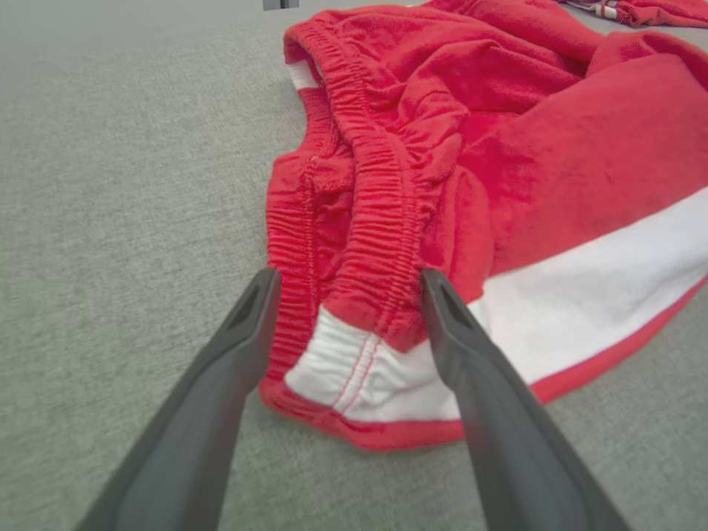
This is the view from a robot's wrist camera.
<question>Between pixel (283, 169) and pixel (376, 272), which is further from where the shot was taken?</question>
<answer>pixel (283, 169)</answer>
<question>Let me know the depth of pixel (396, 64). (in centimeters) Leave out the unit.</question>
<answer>17.9</answer>
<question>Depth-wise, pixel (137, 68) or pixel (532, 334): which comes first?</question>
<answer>pixel (532, 334)</answer>
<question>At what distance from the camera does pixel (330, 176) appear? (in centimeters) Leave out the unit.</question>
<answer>13.4</answer>
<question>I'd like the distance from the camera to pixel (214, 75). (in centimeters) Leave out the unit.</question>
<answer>22.3</answer>
